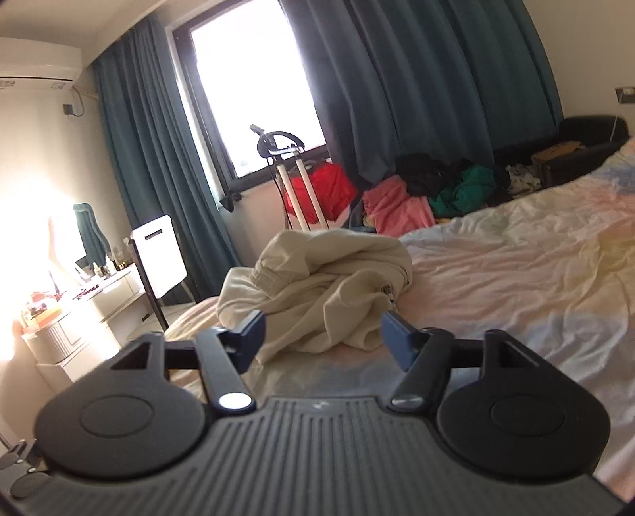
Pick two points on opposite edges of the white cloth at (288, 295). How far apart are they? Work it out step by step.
True span ≈ 20.2 cm
Endpoints: (281, 232), (295, 350)
Apparent span = sqrt((295 - 281)^2 + (350 - 232)^2) = 119 px
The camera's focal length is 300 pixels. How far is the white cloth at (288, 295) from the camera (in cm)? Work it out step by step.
Depth = focal length * true span / apparent span = 300 * 20.2 / 119 = 50.9 cm
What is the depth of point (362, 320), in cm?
44.0
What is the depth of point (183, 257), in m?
1.511
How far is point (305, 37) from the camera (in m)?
1.409
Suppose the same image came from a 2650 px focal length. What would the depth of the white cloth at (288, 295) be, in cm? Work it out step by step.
Depth = focal length * true span / apparent span = 2650 * 20.2 / 119 = 449.8 cm
